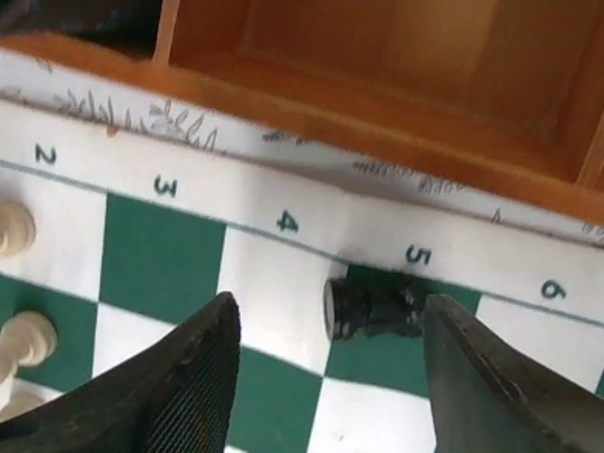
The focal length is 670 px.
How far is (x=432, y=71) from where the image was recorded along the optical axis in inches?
6.39

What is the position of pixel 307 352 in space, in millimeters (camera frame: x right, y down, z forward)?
(2, 37, 196)

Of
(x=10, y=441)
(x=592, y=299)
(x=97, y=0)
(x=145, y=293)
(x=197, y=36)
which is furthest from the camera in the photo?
(x=145, y=293)

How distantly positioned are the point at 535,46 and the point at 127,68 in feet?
0.305

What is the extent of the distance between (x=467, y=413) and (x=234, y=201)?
0.346 feet

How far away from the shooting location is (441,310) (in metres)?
0.128

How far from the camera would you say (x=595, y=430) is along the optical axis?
71 mm

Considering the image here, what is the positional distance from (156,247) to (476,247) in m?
0.092

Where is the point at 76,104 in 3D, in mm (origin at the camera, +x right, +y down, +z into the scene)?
(-64, -35, 193)

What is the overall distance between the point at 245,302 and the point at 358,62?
0.077m

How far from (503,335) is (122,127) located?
0.398 feet

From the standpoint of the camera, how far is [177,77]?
13.1 cm

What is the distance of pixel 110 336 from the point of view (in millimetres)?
212

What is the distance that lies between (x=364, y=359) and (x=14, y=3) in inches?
5.08

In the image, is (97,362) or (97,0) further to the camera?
(97,362)

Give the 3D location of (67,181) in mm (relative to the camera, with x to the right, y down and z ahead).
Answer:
(-69, -13, 199)

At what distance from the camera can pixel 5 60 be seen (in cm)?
19.4

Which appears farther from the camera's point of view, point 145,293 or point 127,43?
point 145,293

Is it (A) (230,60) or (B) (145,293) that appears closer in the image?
(A) (230,60)

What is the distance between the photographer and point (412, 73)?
0.164 metres

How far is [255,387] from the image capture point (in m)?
0.205

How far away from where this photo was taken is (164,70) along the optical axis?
5.17 inches

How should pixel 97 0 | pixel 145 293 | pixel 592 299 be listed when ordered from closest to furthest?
pixel 97 0, pixel 592 299, pixel 145 293
